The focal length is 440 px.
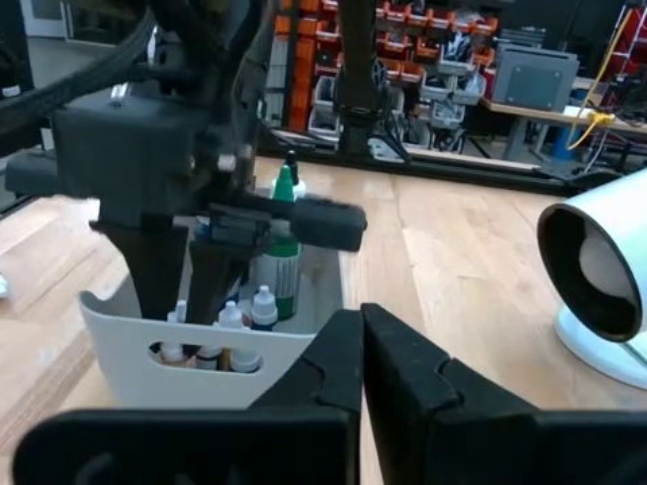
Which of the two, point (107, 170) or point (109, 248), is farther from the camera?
point (109, 248)

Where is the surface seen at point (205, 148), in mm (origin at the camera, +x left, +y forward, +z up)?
(48, 176, 38)

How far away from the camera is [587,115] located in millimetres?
2104

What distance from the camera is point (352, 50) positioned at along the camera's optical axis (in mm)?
568

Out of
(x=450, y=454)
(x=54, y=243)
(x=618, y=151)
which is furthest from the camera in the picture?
(x=618, y=151)

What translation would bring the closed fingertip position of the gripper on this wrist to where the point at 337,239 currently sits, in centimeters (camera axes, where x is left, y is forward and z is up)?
(0.3, 9.2, 2.1)

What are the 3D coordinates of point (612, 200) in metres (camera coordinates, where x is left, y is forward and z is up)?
(-0.192, 0.291, 0.028)

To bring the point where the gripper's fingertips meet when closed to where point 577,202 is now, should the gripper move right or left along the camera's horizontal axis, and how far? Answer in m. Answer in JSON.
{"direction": "right", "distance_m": 0.167}

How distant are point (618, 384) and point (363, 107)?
497mm

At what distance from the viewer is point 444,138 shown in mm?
2247

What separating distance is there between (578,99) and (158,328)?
8.675 ft

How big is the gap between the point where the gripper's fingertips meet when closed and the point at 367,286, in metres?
0.303

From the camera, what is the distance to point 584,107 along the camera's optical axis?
85.26 inches

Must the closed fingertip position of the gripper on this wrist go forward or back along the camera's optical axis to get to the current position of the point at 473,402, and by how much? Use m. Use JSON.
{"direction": "back", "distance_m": 0.049}

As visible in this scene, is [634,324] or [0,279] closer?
[634,324]

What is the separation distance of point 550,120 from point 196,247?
2280mm

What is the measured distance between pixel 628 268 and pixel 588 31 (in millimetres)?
4004

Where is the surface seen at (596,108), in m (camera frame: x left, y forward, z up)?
(-1.402, 2.248, 0.690)

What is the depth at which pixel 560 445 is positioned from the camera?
3.6 centimetres

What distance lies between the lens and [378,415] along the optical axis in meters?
0.087

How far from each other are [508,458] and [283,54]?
8.598 feet

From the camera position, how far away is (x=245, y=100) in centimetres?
21.1

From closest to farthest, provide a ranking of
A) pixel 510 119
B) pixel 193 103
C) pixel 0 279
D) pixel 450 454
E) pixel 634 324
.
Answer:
pixel 450 454
pixel 193 103
pixel 634 324
pixel 0 279
pixel 510 119

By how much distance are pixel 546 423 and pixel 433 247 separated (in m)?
0.475

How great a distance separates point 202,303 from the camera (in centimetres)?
22.7

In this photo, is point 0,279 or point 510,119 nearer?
point 0,279

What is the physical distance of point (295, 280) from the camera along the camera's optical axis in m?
0.334
